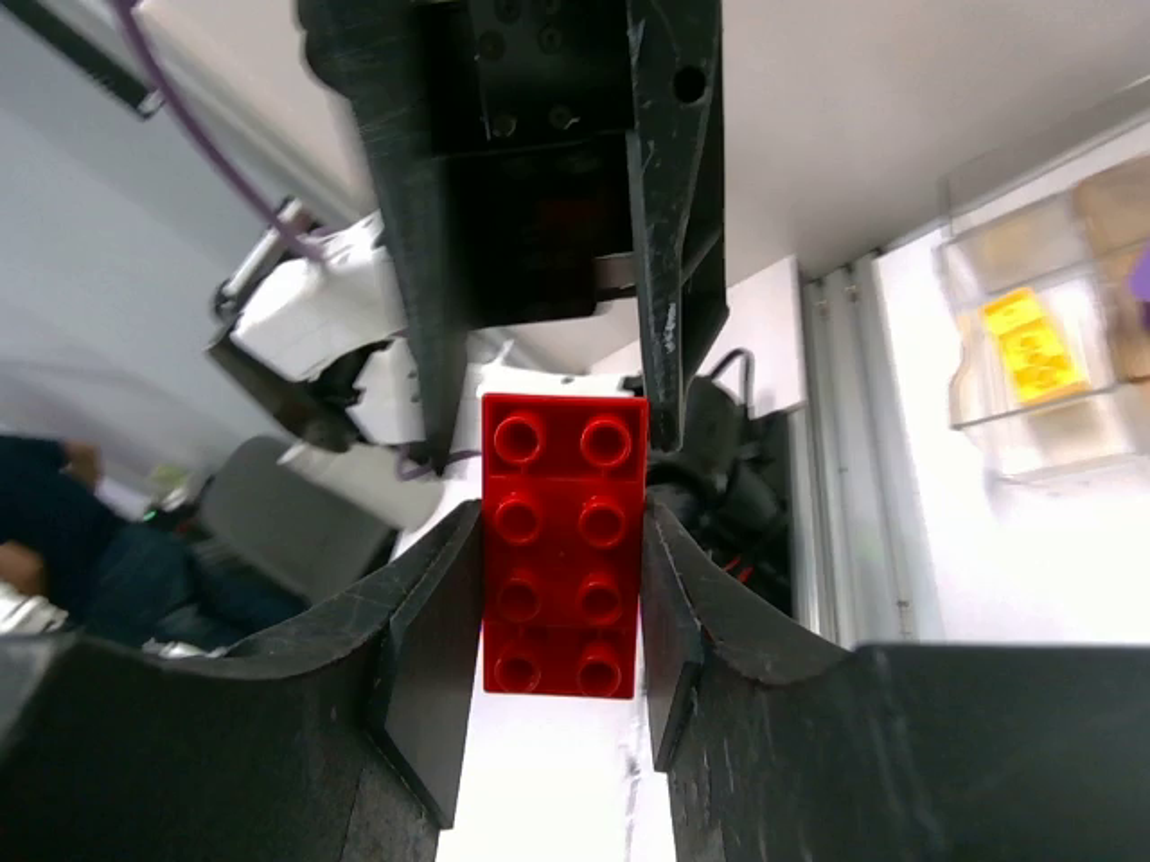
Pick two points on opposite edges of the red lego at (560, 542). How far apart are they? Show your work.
Physical size ≈ 5.9 cm
Opposite edges: (555, 693), (566, 397)
Apparent size = √((566 - 555)² + (693 - 397)²) = 296 px
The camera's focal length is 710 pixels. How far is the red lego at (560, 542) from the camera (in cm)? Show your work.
Distance = focal length · physical size / apparent size = 710 · 5.9 / 296 = 14.2 cm
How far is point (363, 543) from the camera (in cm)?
213.7
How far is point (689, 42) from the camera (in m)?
0.15
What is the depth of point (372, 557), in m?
2.09
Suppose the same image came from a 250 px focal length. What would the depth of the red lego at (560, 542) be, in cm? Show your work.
Distance = focal length · physical size / apparent size = 250 · 5.9 / 296 = 5.0 cm
